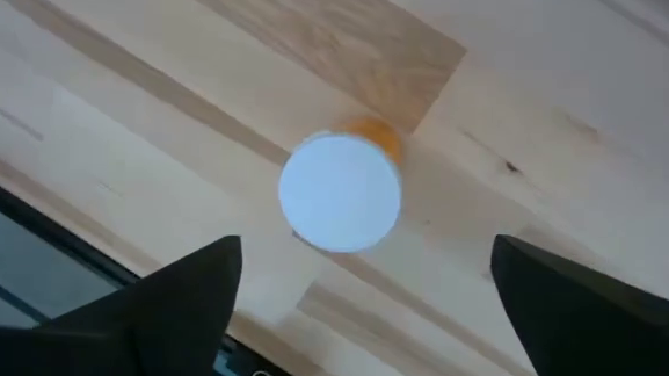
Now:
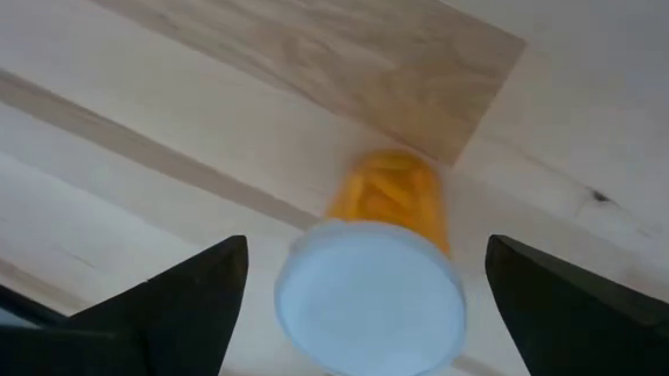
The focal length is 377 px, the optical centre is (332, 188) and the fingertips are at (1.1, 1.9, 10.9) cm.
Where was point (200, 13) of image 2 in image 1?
[245, 0]
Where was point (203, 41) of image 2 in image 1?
[244, 21]
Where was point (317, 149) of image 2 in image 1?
[314, 110]
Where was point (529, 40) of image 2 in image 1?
[469, 48]
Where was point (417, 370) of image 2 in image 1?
[357, 246]
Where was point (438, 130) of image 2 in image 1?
[403, 106]
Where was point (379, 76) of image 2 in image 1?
[367, 62]
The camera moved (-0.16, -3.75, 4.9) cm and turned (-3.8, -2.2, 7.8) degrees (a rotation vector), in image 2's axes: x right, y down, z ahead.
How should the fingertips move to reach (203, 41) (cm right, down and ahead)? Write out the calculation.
In image 1: (244, 21)
Lens distortion: small
Corrected for the turn = (244, 21) rotated by (3.8, 2.2, -7.8) degrees = (233, 5)
Parallax in y = 5 - 41 = -36 px
Pixels from centre = 5 - 188 = -183 px
Depth = (focal length * move down - pixels from centre * move ahead) / parallax = (377 * (-3.75) - (-183) * 4.9) / (-36) = (-1413.75 - (-896.7)) / (-36) = -517.05 / (-36) = 14.4 cm
Right of the camera = (x - centre x) * depth / focal length = (203 - 332) * 14.4 / 377 = -4.9 cm
Down from the camera = (y - centre y) * depth / focal length = (41 - 188) * 14.4 / 377 = -5.6 cm
Offset = (right, down, depth) - fingertips = (-4.9, -5.6, 14.4) - (1.1, 1.9, 10.9) = (-6.0, -7.5, 3.5) cm
Would closing now pinch that exact spot? no
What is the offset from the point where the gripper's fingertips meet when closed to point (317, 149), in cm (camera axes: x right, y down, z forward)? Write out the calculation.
In image 1: (314, 110)
Lens distortion: small
Corrected for the turn = (314, 110) rotated by (3.8, 2.2, -7.8) degrees = (316, 86)
Parallax in y = 86 - 149 = -63 px
Pixels from centre = 86 - 188 = -102 px
Depth = (focal length * move down - pixels from centre * move ahead) / parallax = (377 * (-3.75) - (-102) * 4.9) / (-63) = (-1413.75 - (-499.8)) / (-63) = -913.95 / (-63) = 14.5 cm
Right of the camera = (x - centre x) * depth / focal length = (317 - 332) * 14.5 / 377 = -0.6 cm
Down from the camera = (y - centre y) * depth / focal length = (149 - 188) * 14.5 / 377 = -1.5 cm
Offset = (right, down, depth) - fingertips = (-0.6, -1.5, 14.5) - (1.1, 1.9, 10.9) = (-1.7, -3.4, 3.6) cm
Would closing now pinch that exact spot? no
